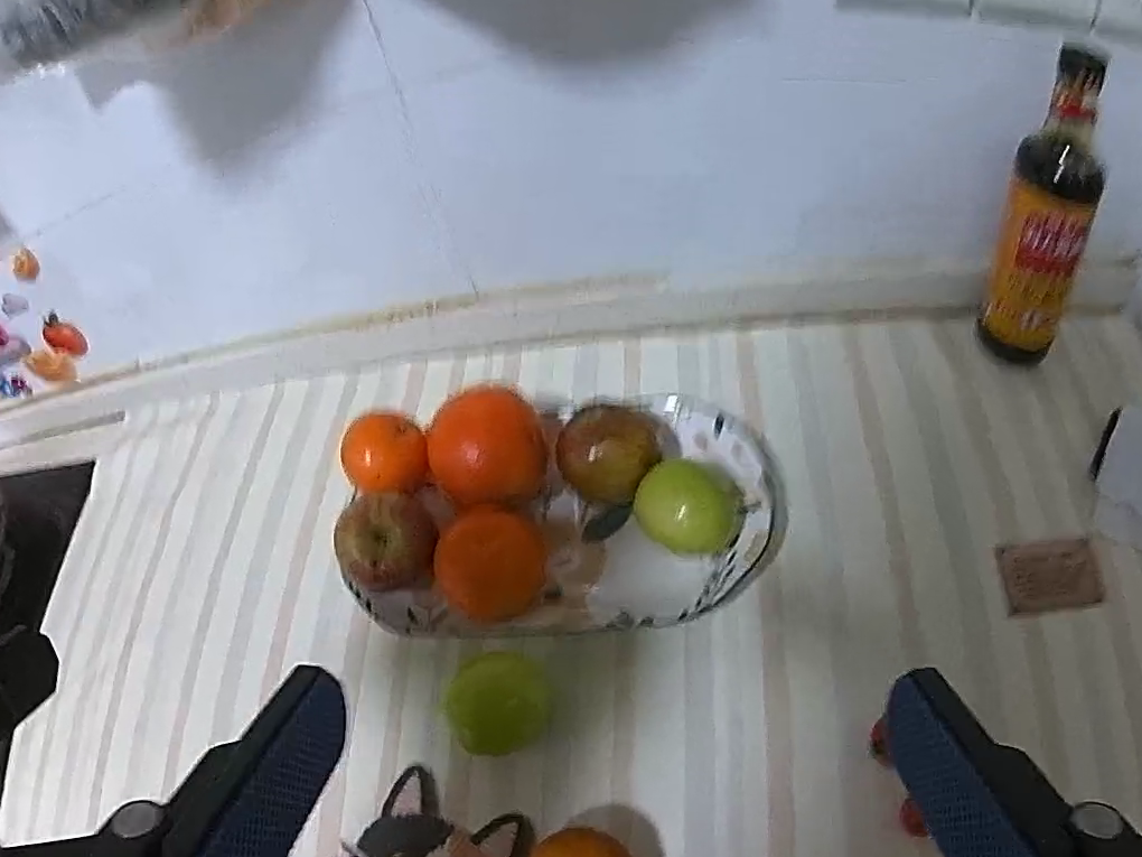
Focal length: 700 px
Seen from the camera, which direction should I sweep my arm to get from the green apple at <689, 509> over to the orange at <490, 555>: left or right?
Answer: Left.
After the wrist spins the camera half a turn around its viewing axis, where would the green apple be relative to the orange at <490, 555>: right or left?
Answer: Left.
